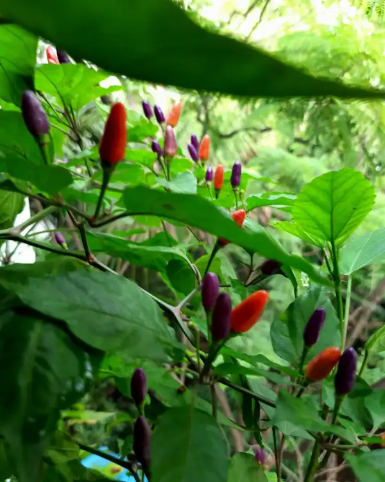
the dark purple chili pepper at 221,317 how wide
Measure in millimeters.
7 millimeters

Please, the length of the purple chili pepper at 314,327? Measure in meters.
0.018 meters

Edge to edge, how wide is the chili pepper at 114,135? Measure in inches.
0.4 inches

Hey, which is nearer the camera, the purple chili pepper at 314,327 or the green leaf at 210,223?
The green leaf

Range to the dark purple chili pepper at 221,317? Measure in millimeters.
232 millimeters

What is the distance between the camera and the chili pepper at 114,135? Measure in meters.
0.223 meters

